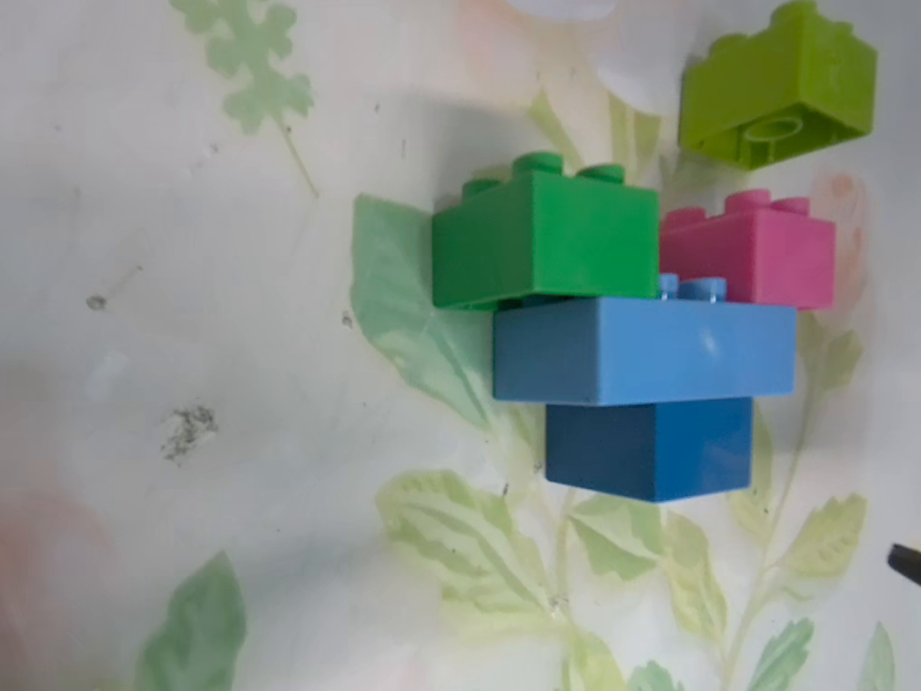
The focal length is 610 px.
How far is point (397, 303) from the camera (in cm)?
13.0
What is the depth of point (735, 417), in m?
0.141
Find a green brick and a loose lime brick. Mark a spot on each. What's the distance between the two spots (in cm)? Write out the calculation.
Green brick: pixel (546, 245), depth ≈ 11.0 cm
Loose lime brick: pixel (775, 88), depth ≈ 14.7 cm
Gap in the image plane ≈ 7.9 cm
Depth gap = 14.7 - 11.0 = 3.7 cm
Straight-line distance = √(gap in the image plane² + depth gap²) = √(7.9² + 3.7²) = 8.7 cm
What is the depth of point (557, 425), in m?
0.150
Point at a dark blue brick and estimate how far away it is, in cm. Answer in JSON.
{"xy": [650, 452], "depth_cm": 13.1}
